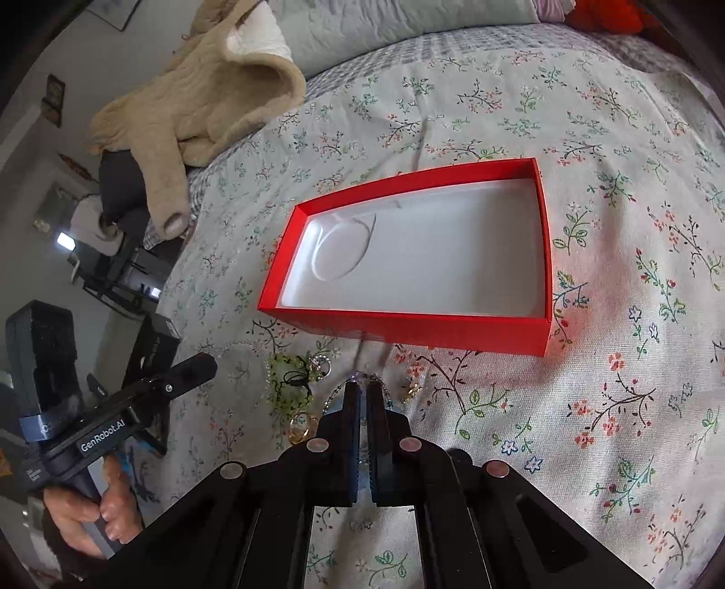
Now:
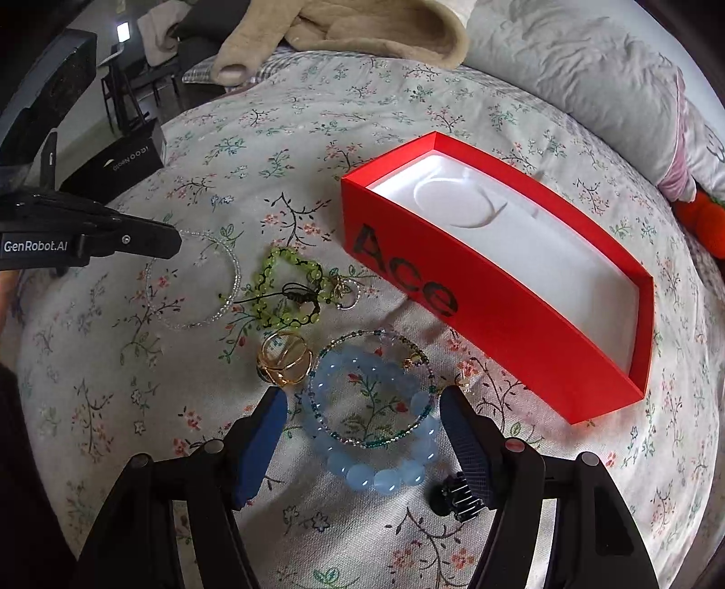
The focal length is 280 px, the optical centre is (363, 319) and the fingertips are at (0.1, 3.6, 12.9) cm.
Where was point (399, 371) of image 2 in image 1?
[373, 399]
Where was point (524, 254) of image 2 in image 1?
[402, 253]
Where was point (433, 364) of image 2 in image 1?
[388, 383]
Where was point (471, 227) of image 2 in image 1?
[359, 262]
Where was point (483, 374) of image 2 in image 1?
[430, 367]
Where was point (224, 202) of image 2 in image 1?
[226, 350]
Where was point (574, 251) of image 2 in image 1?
[446, 206]
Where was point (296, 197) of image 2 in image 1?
[262, 316]
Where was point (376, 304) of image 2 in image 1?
[342, 359]
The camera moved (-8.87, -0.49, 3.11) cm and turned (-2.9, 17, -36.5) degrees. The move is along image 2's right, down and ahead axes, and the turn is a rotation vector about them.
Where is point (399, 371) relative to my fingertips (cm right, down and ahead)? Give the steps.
Same point in image 1: (373, 399)
Lens distortion: small
Corrected for the turn = (373, 399) rotated by (2.9, -17, 36.5) degrees = (246, 352)
Disparity in x = 246 - 399 = -153 px
Pixels from centre = 246 - 363 = -117 px
Depth = (focal length · move right - pixels from centre · move ahead) / disparity = (280 · (-8.87) - (-117) · 3.11) / (-153) = (-2483.6 - (-363.87)) / (-153) = -2119.73 / (-153) = 13.9 cm
Right of the camera = (x - centre x) · depth / focal length = (399 - 363) · 13.9 / 280 = 1.8 cm
Down from the camera = (y - centre y) · depth / focal length = (371 - 319) · 13.9 / 280 = 2.6 cm
Offset = (right, down, depth) - fingertips = (1.8, 2.6, 13.9) - (0.1, 3.6, 12.9) = (1.7, -1.0, 1.0) cm
Between the fingers? maybe
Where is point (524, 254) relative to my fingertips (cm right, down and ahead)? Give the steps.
Same point in image 1: (402, 253)
Lens distortion: too large to triangulate
Estimated depth ≈ 13.0 cm
Right of the camera ≈ 8.7 cm
Down from the camera ≈ -3.5 cm
Offset = (right, down, depth) - fingertips = (8.7, -3.5, 13.0) - (0.1, 3.6, 12.9) = (8.6, -7.1, 0.1) cm
Between the fingers? no
